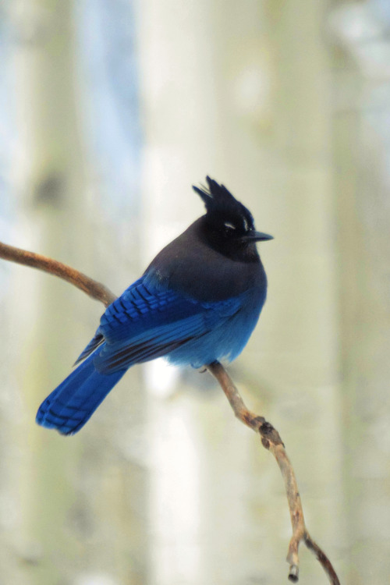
The Euclidean distance from the surface at (313, 201) to the bird at pixel (174, 310) measures 30 centimeters.
Of the bird at pixel (174, 310) and the surface at (235, 440), the camera is farther from the surface at (235, 440).
Measured from the camera, the surface at (300, 72) is 112 centimeters away.
distance from the surface at (235, 440) to the surface at (300, 72) is roughly 42 centimeters
